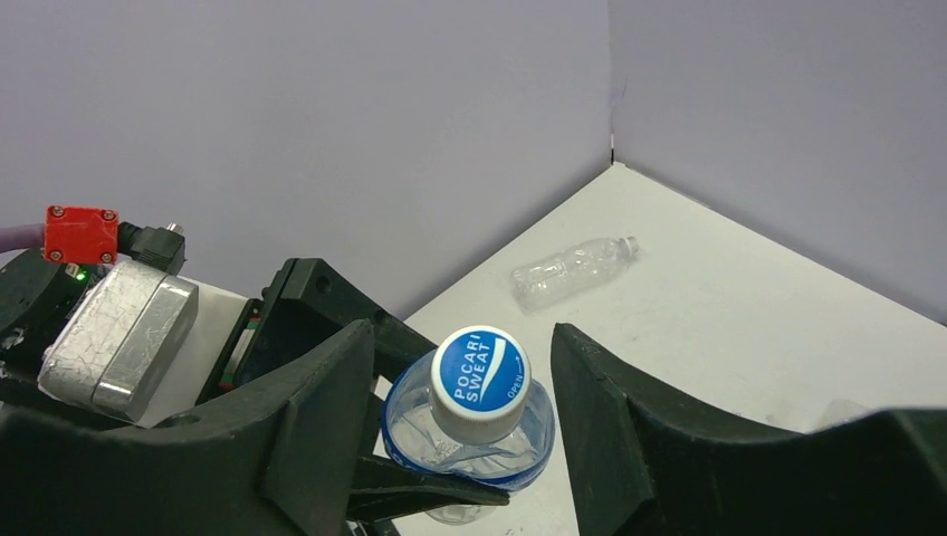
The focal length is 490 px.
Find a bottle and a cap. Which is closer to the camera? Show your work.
Bottle: at (590, 262), depth ≈ 81.5 cm
Cap: at (481, 373), depth ≈ 14.6 cm
Comparison: 14.6 < 81.5
Closer: cap
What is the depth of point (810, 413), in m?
0.59
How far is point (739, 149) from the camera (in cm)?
71.4
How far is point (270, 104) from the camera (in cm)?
52.3
